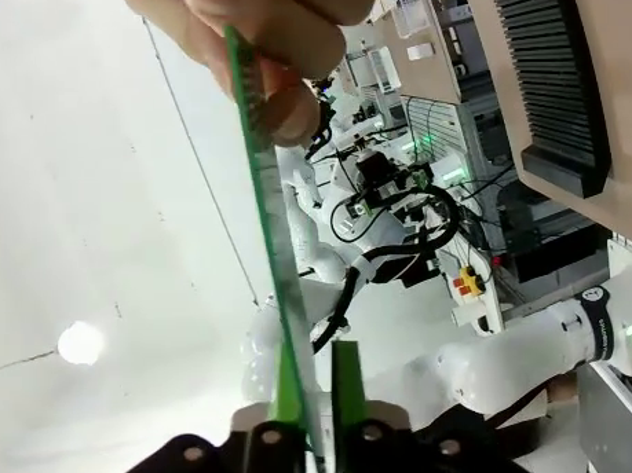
Input: Give me the depth of the spot at <164, 81>. Give it in metres. Roughly is fine. Tell me briefly.
Output: 4.8 m, roughly.
Input: The spot at <146, 212> is how far from the camera, in metres? Roughly is fine. Tell me briefly.
Output: Somewhere near 5.1 m.
Input: Tell me the distance from the viewpoint to the spot at <171, 132>. Give it in metres. Roughly is fine. Answer in a sentence.
Output: Its depth is about 4.9 m.
Input: What's the depth to the spot at <192, 297>, in metres? Roughly is fine. Tell me briefly.
Output: About 5.5 m from the camera.
